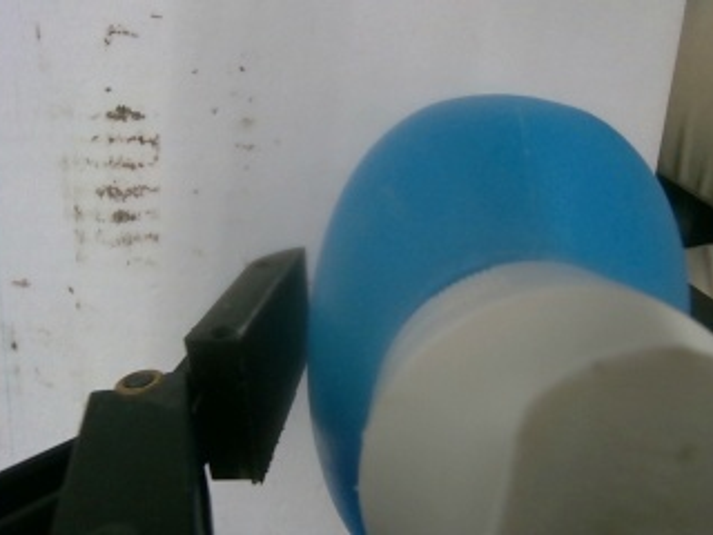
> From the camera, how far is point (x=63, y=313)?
24.3 cm from the camera.
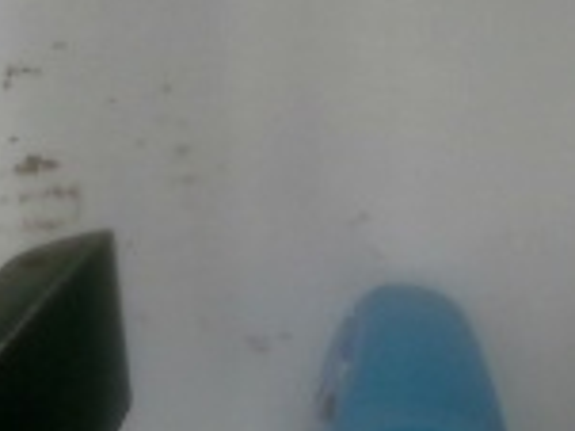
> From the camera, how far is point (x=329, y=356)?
29.9 cm from the camera.
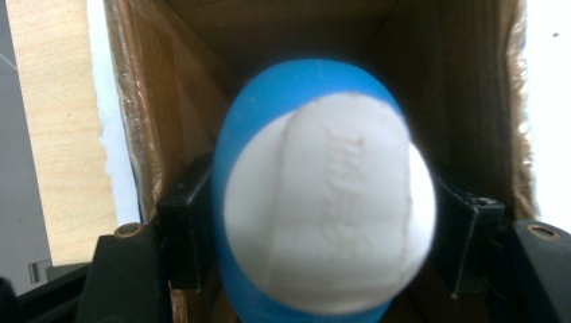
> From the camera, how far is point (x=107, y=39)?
25.2 cm from the camera.
